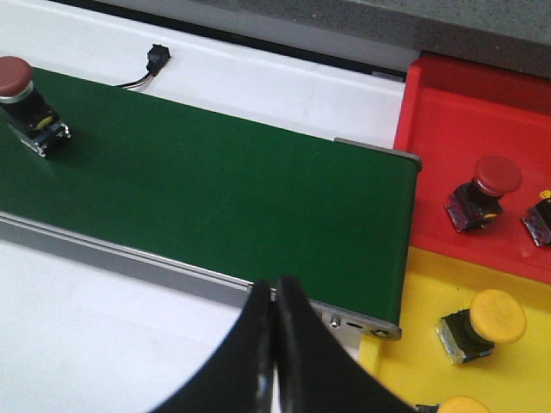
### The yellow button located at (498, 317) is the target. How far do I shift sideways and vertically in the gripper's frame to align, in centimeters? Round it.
right: 15, down: 11

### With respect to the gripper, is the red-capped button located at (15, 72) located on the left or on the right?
left

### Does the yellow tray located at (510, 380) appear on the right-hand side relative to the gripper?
Yes.

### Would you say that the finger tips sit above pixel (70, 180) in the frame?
No.

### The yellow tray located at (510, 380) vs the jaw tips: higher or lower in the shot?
Lower.

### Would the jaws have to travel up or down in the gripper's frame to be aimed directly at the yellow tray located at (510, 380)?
down

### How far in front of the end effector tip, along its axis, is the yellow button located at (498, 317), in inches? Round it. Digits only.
6

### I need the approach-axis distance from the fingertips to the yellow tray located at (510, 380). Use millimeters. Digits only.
170

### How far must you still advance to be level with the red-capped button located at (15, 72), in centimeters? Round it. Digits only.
22

